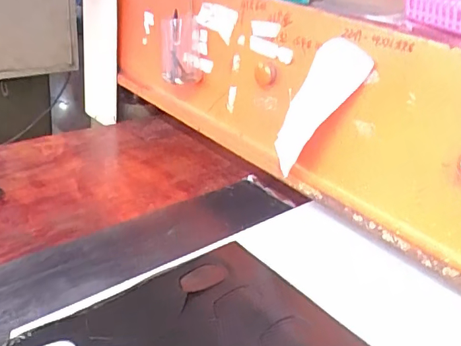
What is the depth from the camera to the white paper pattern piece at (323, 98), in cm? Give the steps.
Edges: (362, 49), (276, 155)
True size parallel to the image plane ≈ 20.5 cm
Size in the image = sqrt((362 - 276)^2 + (155 - 49)^2) = 136 px
Focal length ≈ 490 px
Depth = focal length * true size / size in the image = 490 * 20.5 / 136 = 73.9 cm
